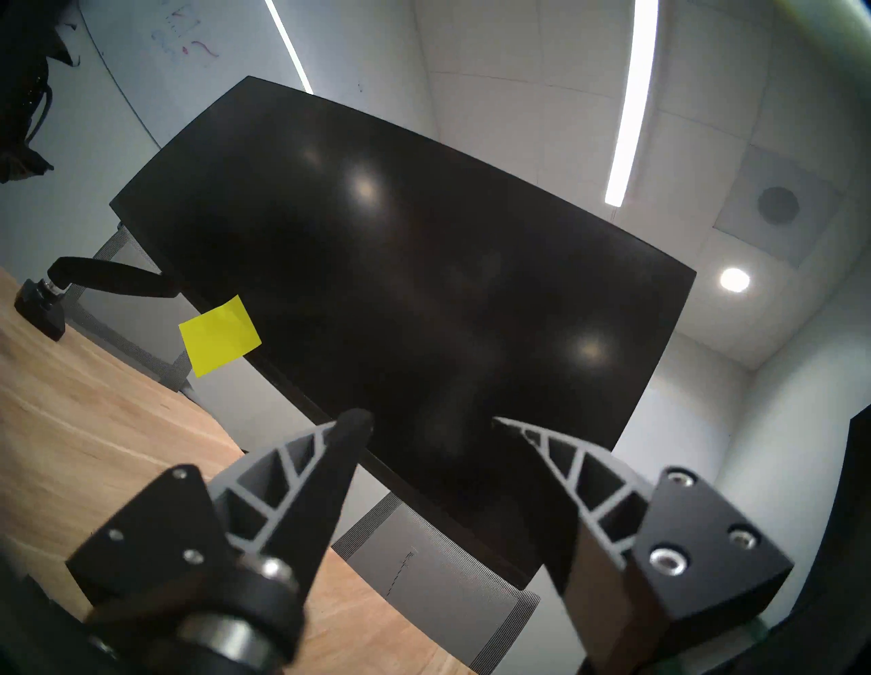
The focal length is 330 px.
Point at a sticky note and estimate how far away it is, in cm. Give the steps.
Location: (222, 333)
Edges: (187, 351), (250, 320)
Apparent span = √((250 - 187)² + (351 - 320)²) = 70 px
Real span ≈ 7.6 cm
Depth = focal length × real span / apparent span = 330 × 7.6 / 70 = 35.8 cm
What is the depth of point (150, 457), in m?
0.40
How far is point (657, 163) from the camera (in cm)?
175.6
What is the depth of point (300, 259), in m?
0.37
